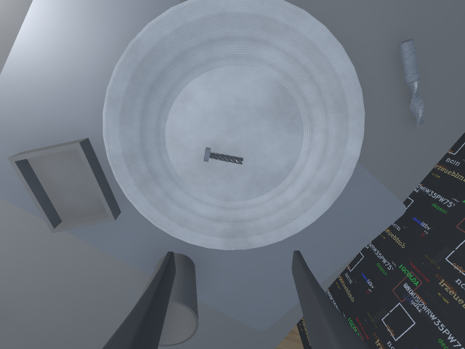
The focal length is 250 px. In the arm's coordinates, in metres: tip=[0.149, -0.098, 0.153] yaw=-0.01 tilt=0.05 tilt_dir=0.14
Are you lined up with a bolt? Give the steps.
Bolt: pixel (221, 157)
Going straight down, the gripper lands at: (225, 147)
Gap right in the image ≈ -0.004 m
Gap up in the image ≈ -0.008 m
Image right, in the arm's axes = (cos(yaw), sin(yaw)) = (cos(-0.01), sin(-0.01)) = (1.000, -0.010)
Image up, in the arm's axes = (-sin(yaw), cos(yaw)) = (0.010, 1.000)
Move = gap right × image right + gap up × image up = -0.004 × (1.000, -0.010) + (-0.008) × (0.010, 1.000) = (-0.004, -0.008) m
New position = tip + move = (0.149, -0.098) + (-0.004, -0.008) = (0.145, -0.106) m
Distance to move = √((-0.004)² + (-0.008)²) = 0.009 m
Lined up (within 0.02 m)? 0.009 < 0.02, so yes
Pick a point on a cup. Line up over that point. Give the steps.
Cup: pixel (183, 295)
Going straight down, the gripper lands at: (225, 147)
Gap right in the image ≈ -0.049 m
Gap up in the image ≈ -0.141 m
Image right, in the arm's axes = (cos(yaw), sin(yaw)) = (cos(-0.01), sin(-0.01)) = (1.000, -0.010)
Image up, in the arm's axes = (-sin(yaw), cos(yaw)) = (0.010, 1.000)
Move = gap right × image right + gap up × image up = -0.049 × (1.000, -0.010) + (-0.141) × (0.010, 1.000) = (-0.050, -0.141) m
New position = tip + move = (0.149, -0.098) + (-0.050, -0.141) = (0.099, -0.239) m
Distance to move = √((-0.050)² + (-0.141)²) = 0.150 m
Already lined up (within 0.02 m)? 0.150 ≥ 0.02, so no
